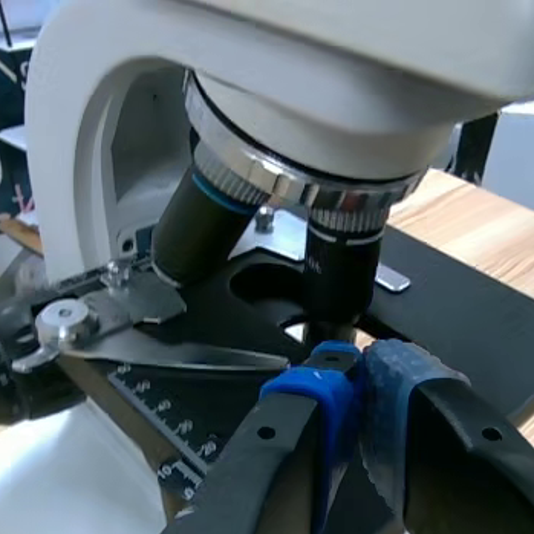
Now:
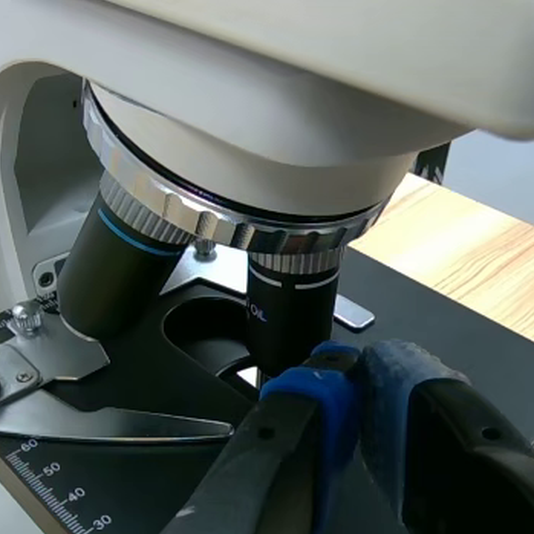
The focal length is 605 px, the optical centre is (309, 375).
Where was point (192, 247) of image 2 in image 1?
[257, 216]
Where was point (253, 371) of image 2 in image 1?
[300, 327]
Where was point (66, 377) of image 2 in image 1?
[151, 319]
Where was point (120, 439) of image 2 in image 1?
[198, 367]
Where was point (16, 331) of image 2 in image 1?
[108, 283]
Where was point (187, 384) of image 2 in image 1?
[252, 329]
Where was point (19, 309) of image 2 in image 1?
[111, 264]
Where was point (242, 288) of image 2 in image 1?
[299, 251]
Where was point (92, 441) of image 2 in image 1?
[175, 368]
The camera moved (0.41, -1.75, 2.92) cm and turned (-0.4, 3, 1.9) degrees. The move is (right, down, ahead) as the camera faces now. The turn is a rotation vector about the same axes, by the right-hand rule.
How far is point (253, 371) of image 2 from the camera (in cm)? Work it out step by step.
Match in image 1: (300, 327)
Lens distortion: small
With the camera's turn undone = (300, 327) rotated by (0.4, -3, -1.9) degrees = (267, 323)
Parallax in y = 323 - 371 = -48 px
Pixels from centre = 323 - 375 = -52 px
Depth = (focal length * move down - pixels from centre * move ahead) / parallax = (605 * (-1.75) - (-52) * 2.92) / (-48) = (-1058.75 - (-151.84)) / (-48) = -906.91 / (-48) = 18.9 cm
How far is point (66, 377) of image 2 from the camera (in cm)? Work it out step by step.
Match in image 1: (151, 319)
Lens distortion: small
With the camera's turn undone = (151, 319) rotated by (0.4, -3, -1.9) degrees = (115, 320)
Parallax in y = 320 - 377 = -57 px
Pixels from centre = 320 - 375 = -55 px
Depth = (focal length * move down - pixels from centre * move ahead) / parallax = (605 * (-1.75) - (-55) * 2.92) / (-57) = (-1058.75 - (-160.6)) / (-57) = -898.15 / (-57) = 15.8 cm
